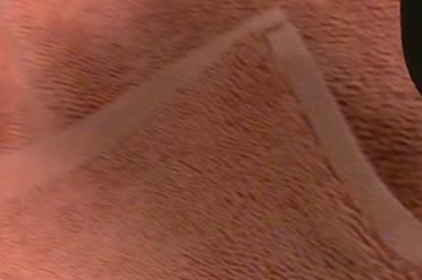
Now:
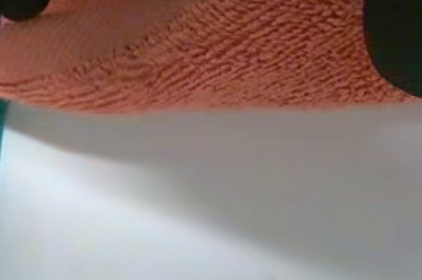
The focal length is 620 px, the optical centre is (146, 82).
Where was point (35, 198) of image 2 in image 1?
out of view
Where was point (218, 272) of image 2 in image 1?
out of view
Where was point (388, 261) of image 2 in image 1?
out of view
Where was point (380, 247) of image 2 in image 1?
out of view
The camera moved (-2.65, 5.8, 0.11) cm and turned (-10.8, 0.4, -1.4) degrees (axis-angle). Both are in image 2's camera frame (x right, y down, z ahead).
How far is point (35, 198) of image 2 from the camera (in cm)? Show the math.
Match in image 1: out of view, so can't triangulate
Depth ≈ 19.6 cm
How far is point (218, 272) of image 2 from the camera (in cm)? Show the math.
Match in image 1: out of view, so can't triangulate
Depth ≈ 16.1 cm
